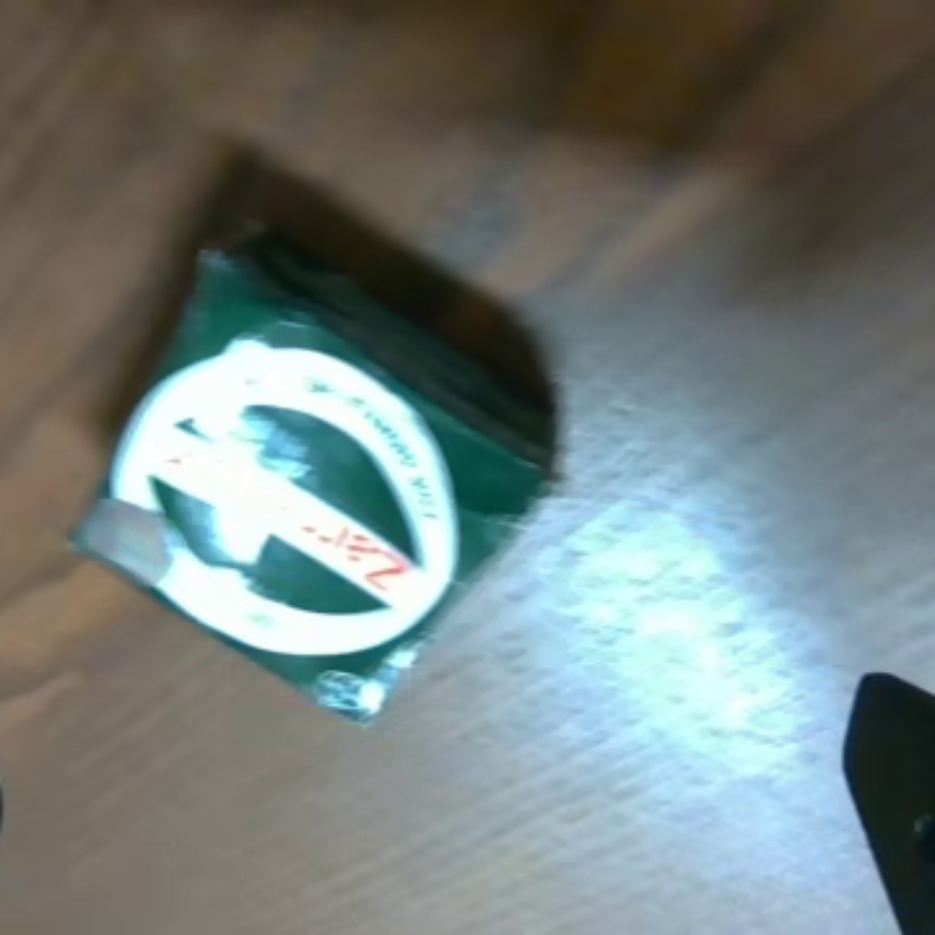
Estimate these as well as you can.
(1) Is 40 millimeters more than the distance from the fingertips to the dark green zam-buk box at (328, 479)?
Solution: No.
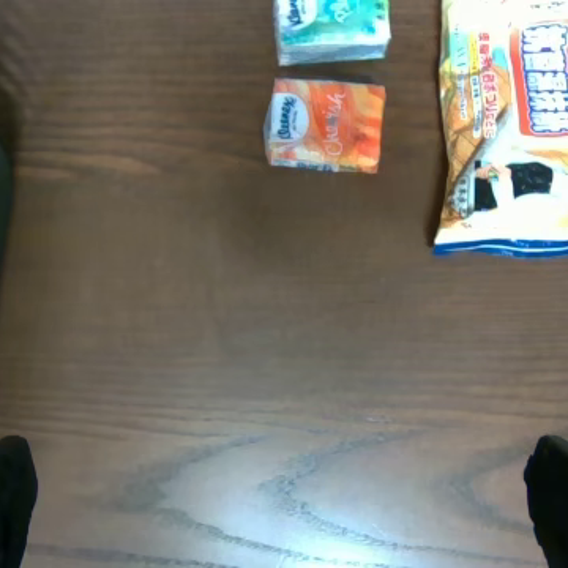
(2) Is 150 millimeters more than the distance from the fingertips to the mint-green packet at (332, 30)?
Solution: No.
